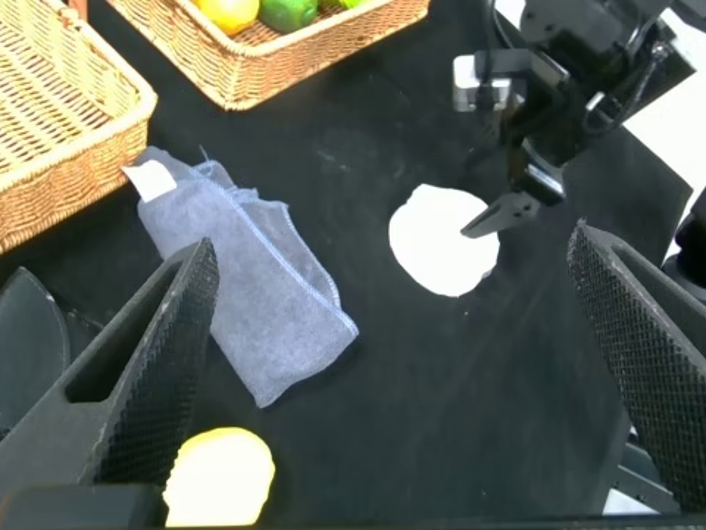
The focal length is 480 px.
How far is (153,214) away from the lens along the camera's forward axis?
1.116 ft

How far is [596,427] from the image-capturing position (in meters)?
0.430

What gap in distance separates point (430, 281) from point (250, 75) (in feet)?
0.804

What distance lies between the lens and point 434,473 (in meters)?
0.348

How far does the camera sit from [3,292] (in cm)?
26.7

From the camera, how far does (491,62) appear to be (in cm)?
35.4

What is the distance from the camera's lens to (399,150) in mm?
509

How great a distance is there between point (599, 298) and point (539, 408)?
34.4 centimetres

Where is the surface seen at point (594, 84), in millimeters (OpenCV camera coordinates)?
(176, -131, 342)

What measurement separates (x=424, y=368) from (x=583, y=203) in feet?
1.130

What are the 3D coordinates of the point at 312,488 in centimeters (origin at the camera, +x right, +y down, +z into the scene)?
(-2.6, 14.6, 31.0)

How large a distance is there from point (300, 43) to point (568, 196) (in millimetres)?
366

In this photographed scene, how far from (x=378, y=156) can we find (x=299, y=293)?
0.206 meters

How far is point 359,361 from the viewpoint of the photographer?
368mm

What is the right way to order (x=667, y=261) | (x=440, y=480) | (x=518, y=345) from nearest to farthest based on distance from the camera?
1. (x=440, y=480)
2. (x=518, y=345)
3. (x=667, y=261)

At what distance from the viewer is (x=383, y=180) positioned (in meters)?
0.475

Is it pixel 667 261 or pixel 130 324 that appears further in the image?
pixel 667 261

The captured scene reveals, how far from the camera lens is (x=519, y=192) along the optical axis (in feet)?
1.287

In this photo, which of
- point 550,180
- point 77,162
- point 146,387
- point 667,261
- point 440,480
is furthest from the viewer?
point 667,261

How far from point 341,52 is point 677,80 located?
0.334m

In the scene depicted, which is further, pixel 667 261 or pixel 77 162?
pixel 667 261

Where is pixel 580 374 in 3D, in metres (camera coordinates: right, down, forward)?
(0.218, 0.105, 0.453)

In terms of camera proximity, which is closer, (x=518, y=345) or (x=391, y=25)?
(x=518, y=345)
